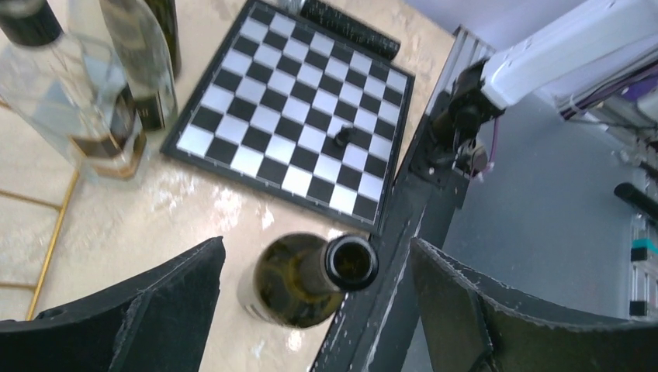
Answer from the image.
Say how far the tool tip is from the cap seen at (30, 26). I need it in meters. 0.217 m.
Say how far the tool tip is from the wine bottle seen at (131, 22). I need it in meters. 0.268 m.
